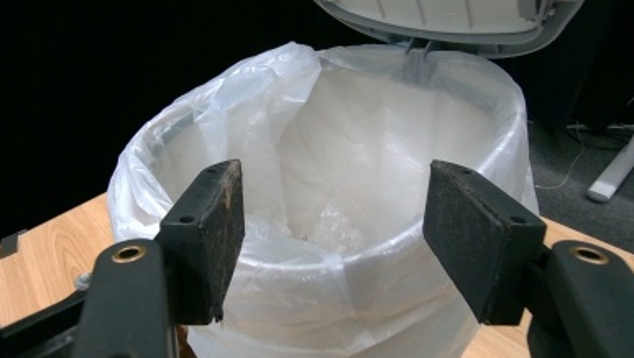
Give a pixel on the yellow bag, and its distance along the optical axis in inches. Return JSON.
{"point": null, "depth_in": null}

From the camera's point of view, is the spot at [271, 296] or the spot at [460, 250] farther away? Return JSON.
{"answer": "spot at [271, 296]"}

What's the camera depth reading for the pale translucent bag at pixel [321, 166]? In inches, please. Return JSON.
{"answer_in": 12.9}

